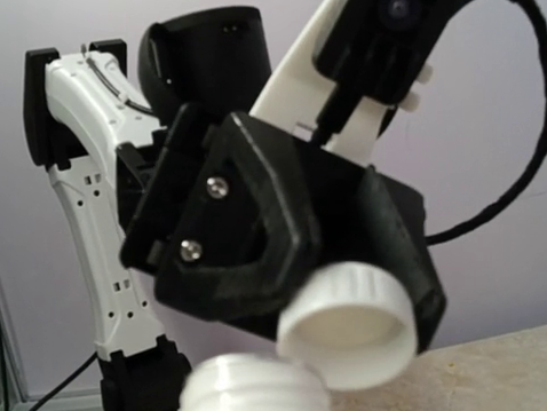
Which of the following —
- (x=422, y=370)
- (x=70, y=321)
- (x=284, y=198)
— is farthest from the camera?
(x=70, y=321)

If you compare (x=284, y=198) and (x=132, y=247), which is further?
(x=132, y=247)

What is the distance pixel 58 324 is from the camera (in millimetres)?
780

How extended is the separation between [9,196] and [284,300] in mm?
720

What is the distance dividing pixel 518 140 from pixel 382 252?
702 mm

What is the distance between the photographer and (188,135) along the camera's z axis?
19.8cm

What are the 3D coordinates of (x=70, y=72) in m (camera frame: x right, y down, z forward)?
(-0.161, -0.106, 0.442)

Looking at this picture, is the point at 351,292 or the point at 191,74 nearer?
the point at 351,292

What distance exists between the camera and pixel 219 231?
177 mm

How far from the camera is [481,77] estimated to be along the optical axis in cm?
76.5

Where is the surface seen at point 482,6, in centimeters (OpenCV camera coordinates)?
(28.5, -26.9, 74.7)

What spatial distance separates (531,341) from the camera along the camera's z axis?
73.7 cm

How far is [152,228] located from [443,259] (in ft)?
2.20

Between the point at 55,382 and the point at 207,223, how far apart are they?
729 millimetres

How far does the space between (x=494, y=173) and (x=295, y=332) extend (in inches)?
29.06

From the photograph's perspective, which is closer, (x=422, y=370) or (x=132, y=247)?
(x=132, y=247)

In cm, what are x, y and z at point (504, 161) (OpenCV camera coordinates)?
(32.3, -6.0, 78.8)

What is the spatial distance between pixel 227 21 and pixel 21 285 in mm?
636

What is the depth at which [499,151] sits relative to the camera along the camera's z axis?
785mm

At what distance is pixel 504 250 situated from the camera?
31.90 inches

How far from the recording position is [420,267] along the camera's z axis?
141 mm

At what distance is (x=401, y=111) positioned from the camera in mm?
765

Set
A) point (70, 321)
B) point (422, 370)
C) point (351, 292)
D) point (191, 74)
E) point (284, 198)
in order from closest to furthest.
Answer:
1. point (351, 292)
2. point (284, 198)
3. point (191, 74)
4. point (422, 370)
5. point (70, 321)
